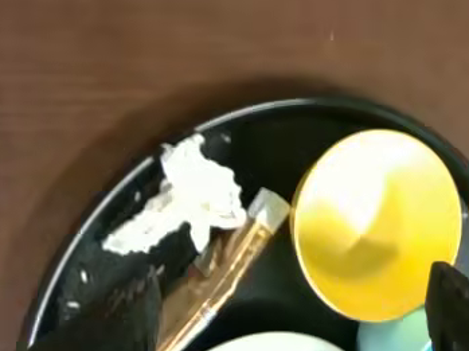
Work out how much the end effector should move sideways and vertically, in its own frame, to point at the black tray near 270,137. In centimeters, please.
1.9 to the left; 6.6 down
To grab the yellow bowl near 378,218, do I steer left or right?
right
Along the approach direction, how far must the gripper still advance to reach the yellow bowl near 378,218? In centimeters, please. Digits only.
19.2
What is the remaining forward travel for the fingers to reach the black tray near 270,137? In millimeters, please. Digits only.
204
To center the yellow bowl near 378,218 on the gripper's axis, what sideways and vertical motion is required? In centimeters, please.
6.0 to the right; 12.7 down
